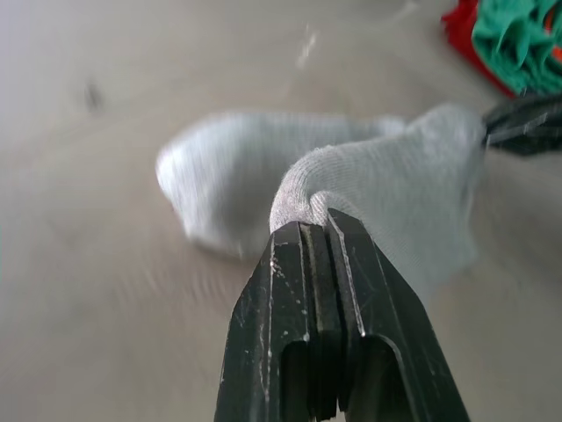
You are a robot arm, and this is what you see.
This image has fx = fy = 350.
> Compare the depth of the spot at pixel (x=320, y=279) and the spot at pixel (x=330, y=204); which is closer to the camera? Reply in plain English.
The spot at pixel (x=320, y=279) is closer to the camera.
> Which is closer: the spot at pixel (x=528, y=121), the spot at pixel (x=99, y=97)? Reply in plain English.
That would be the spot at pixel (x=99, y=97).
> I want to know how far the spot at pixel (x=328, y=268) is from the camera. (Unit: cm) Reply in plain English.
Its depth is about 7.1 centimeters.
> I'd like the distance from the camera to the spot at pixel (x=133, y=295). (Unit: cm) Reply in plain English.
That's 11.8 centimeters.
